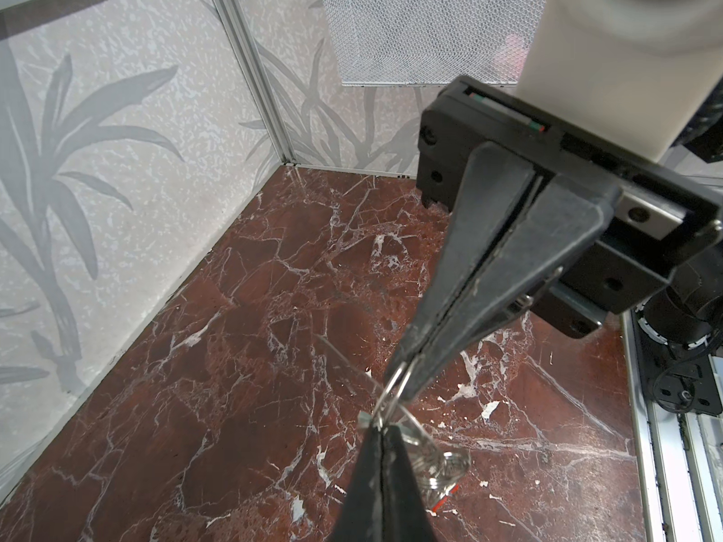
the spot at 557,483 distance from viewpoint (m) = 0.305
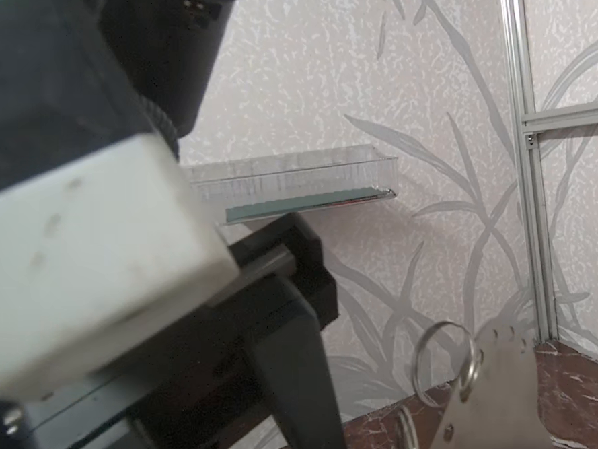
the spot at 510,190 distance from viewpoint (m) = 0.798
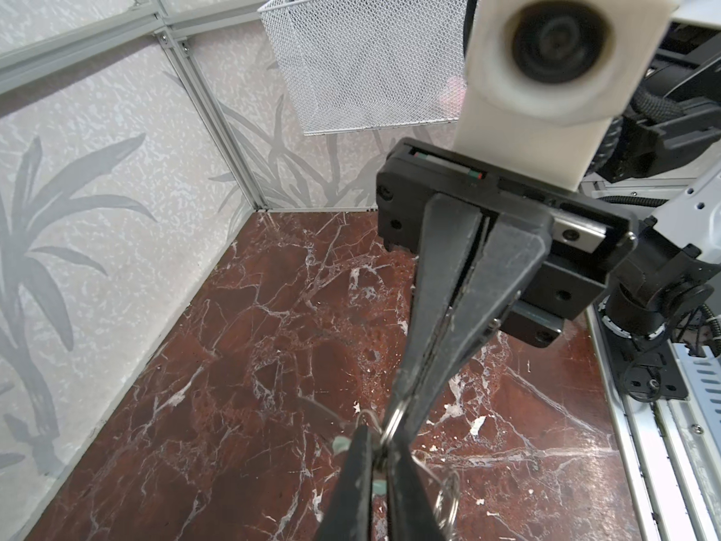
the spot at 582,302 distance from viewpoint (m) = 0.123
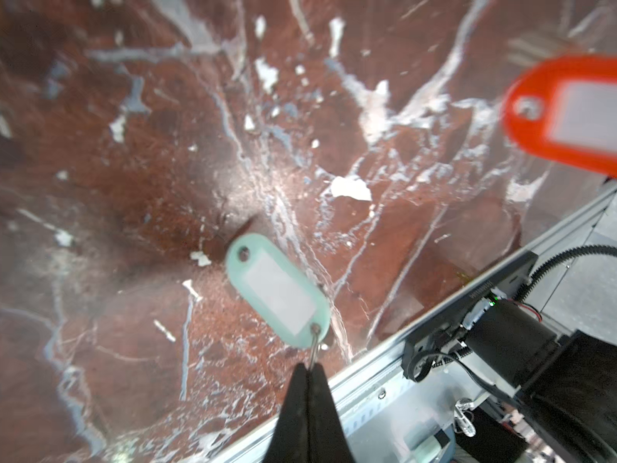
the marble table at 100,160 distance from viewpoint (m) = 0.075
